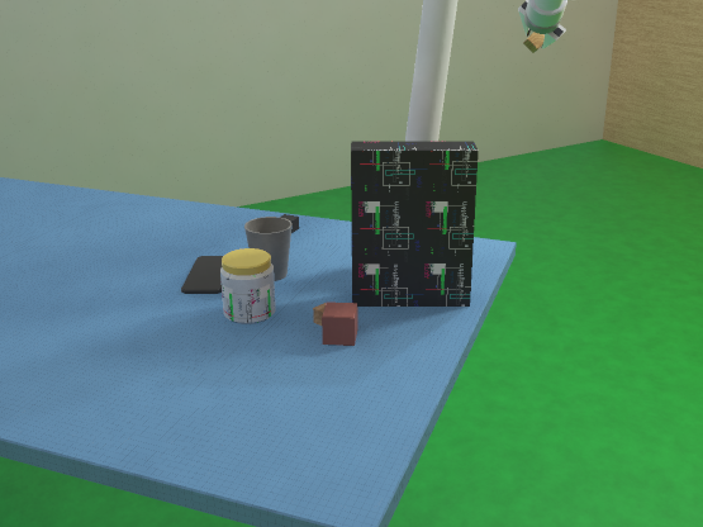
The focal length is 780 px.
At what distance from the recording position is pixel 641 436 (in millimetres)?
2256

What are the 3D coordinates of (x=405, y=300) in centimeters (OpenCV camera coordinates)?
(8.9, 6.1, 129.2)

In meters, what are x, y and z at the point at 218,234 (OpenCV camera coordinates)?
(-0.271, -0.058, 1.599)

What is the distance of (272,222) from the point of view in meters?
1.417

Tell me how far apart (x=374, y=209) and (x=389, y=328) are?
0.616 ft

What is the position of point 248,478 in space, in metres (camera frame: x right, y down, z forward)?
(-0.117, 0.245, 0.907)

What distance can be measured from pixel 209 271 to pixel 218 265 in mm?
30

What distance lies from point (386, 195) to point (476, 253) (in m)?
0.344

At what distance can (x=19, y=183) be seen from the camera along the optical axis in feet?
6.322

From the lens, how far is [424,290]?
4.215 feet

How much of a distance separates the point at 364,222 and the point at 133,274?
18.23 inches

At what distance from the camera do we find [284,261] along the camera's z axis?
4.549ft

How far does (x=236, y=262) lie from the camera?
1220 millimetres

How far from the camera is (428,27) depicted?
1282 mm

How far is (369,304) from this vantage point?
1.296 metres

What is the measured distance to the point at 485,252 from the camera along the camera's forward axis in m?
1.502
